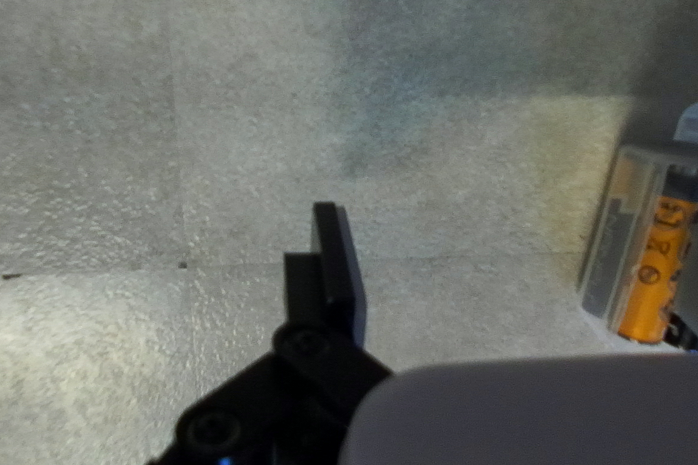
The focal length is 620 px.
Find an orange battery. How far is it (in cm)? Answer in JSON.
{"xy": [677, 210], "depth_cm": 16.3}
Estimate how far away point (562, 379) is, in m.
0.08
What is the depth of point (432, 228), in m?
0.19
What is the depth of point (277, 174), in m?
0.18
